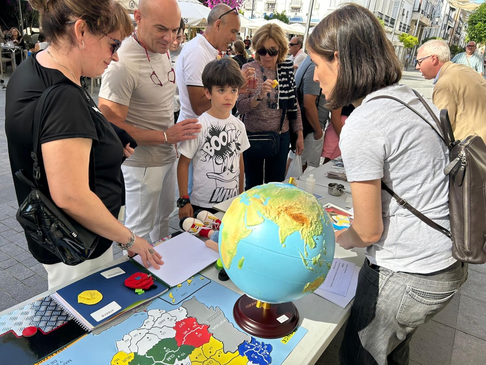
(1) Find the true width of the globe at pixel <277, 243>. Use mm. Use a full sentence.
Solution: Side to side, the width of the globe at pixel <277, 243> is about 278 mm.
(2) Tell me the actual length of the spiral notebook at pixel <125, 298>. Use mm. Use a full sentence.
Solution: Measured end to end, the spiral notebook at pixel <125, 298> is approximately 459 mm.
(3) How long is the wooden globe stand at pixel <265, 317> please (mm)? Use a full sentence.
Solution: The longest visible dimension of the wooden globe stand at pixel <265, 317> is 176 mm.
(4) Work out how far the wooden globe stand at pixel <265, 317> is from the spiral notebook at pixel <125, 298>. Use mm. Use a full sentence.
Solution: Measured in 3D, the distance from the wooden globe stand at pixel <265, 317> to the spiral notebook at pixel <125, 298> is 388 mm.
